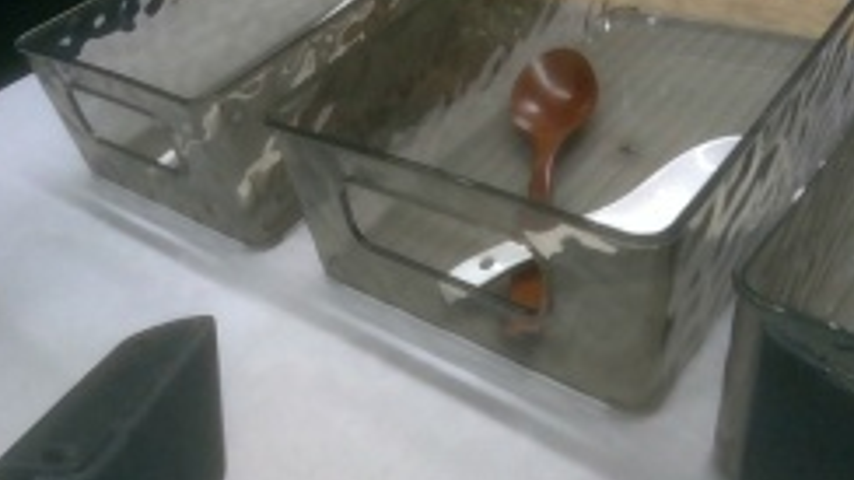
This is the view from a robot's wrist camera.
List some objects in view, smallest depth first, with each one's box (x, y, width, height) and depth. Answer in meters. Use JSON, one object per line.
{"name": "white spoon", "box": [441, 137, 297, 164], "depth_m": 0.293}
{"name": "brown wooden spoon", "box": [508, 49, 90, 284], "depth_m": 0.351}

